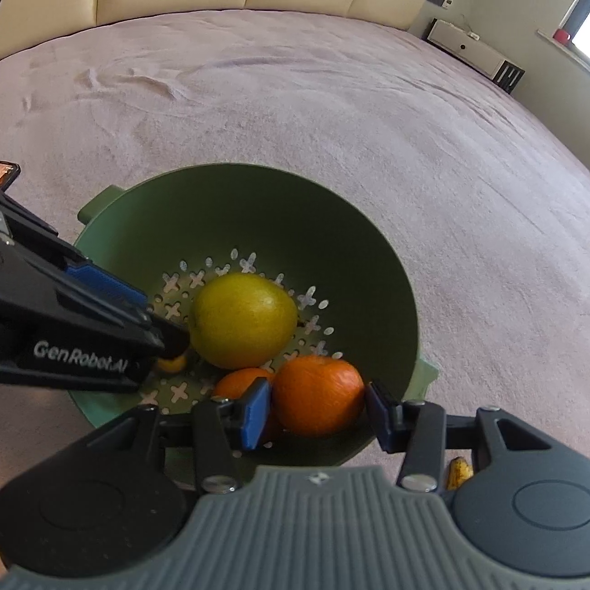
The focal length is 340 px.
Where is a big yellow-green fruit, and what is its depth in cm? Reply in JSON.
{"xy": [243, 323], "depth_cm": 19.0}
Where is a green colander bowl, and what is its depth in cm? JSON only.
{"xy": [371, 290], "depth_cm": 22.2}
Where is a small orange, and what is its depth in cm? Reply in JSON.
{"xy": [238, 378], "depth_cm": 18.1}
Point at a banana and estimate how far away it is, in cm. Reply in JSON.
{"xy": [459, 472], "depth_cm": 21.3}
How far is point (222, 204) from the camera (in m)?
0.232
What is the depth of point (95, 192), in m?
0.259
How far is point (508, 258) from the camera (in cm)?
39.5
